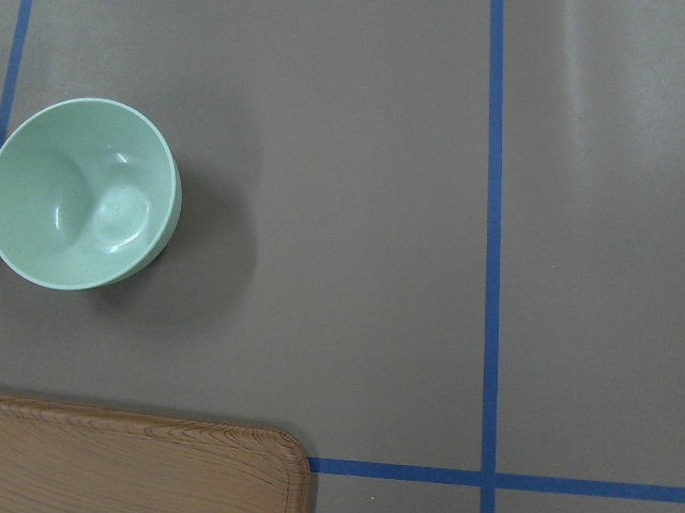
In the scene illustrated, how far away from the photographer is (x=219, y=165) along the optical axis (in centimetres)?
39.6

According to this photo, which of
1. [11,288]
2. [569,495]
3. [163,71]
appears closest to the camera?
[569,495]

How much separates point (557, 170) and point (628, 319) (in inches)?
4.74

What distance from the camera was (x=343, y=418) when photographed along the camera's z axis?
0.356m

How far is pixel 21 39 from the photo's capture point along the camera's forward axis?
428 mm

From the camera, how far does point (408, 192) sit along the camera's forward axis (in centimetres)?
38.3

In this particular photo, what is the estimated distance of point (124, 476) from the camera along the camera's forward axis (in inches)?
13.55

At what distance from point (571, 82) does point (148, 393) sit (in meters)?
0.401

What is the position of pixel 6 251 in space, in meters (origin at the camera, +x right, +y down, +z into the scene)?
(-0.225, -0.005, 0.332)

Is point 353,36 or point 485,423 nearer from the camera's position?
point 485,423

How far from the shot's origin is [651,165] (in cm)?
37.5

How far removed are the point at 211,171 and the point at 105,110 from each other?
0.085 metres

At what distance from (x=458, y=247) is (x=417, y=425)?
13.3 centimetres

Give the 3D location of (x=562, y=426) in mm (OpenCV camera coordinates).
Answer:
(153, 117, 346)

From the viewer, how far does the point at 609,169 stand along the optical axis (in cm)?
37.6

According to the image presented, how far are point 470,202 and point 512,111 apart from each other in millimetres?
81

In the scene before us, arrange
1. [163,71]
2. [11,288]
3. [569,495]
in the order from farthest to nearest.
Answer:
1. [163,71]
2. [11,288]
3. [569,495]

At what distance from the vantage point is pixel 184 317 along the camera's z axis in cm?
37.5

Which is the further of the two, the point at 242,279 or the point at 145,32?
the point at 145,32

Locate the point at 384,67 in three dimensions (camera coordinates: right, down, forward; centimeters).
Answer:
(3.4, -15.5, 40.2)

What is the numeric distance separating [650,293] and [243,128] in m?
0.331

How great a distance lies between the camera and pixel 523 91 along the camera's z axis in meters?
0.391

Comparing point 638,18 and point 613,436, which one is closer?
point 613,436
